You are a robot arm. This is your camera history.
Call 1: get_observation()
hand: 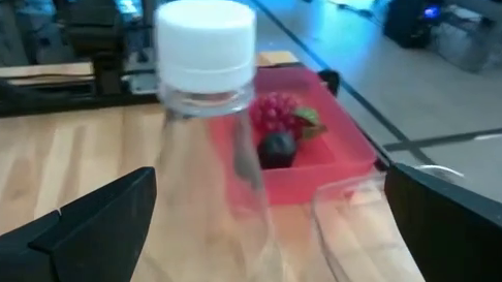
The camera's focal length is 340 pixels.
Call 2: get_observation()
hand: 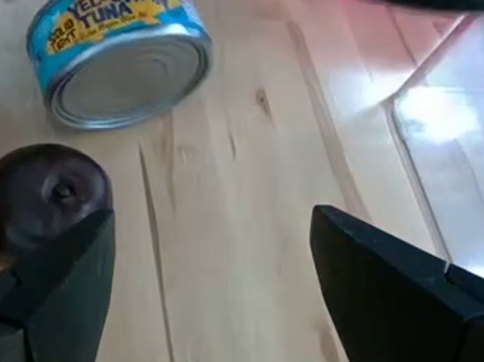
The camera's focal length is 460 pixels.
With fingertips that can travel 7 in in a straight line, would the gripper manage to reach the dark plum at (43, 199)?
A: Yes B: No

A: Yes

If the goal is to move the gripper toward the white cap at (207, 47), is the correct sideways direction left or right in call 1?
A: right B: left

B: left

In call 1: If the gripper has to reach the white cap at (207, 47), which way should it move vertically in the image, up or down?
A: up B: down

A: up

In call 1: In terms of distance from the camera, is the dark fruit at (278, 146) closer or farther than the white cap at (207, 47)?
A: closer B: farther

B: farther

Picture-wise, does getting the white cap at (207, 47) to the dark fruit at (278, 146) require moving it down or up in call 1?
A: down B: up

A: down

